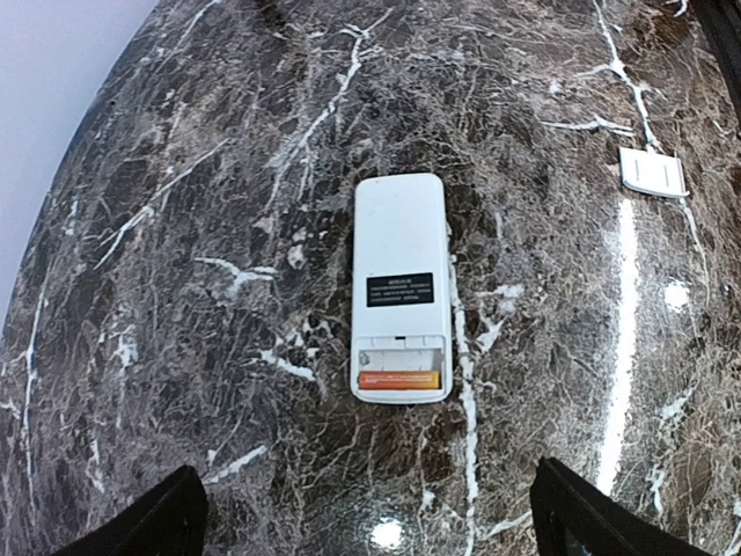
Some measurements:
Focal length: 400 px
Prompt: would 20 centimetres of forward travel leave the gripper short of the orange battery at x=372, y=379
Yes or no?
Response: No

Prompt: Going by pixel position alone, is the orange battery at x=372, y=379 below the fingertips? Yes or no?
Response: No

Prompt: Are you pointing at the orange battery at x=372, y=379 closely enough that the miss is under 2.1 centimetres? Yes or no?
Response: No

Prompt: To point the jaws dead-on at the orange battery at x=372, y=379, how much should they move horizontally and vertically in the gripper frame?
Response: 0.3 centimetres to the right, 4.6 centimetres down

